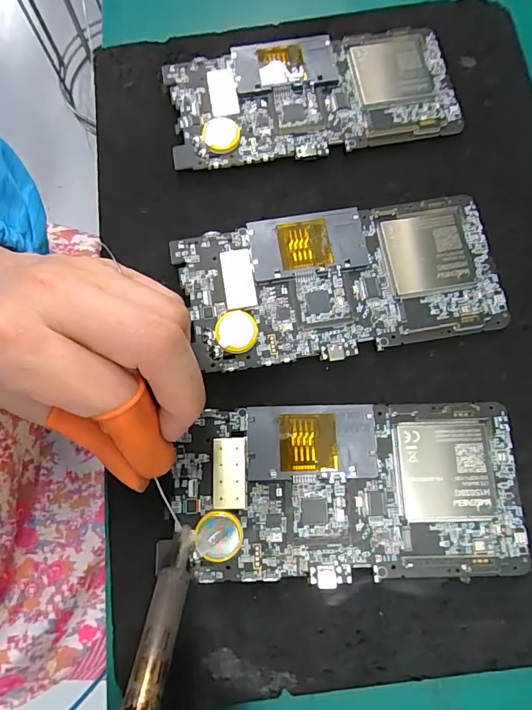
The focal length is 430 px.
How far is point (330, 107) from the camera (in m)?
0.227
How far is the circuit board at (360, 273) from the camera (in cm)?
20.7
